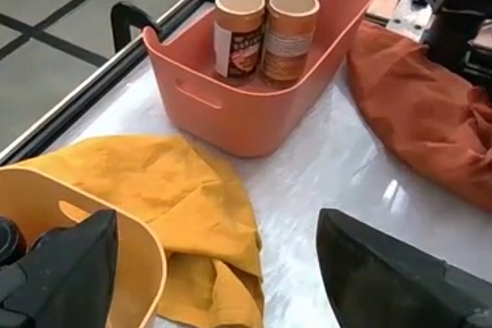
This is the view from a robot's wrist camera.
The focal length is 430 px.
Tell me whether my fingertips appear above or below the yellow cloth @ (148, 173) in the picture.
below
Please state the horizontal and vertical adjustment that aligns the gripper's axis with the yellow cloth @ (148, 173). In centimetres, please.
4.7 left, then 11.4 down
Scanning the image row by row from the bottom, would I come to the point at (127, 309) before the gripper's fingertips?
yes
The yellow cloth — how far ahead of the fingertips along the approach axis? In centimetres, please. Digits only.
32.0
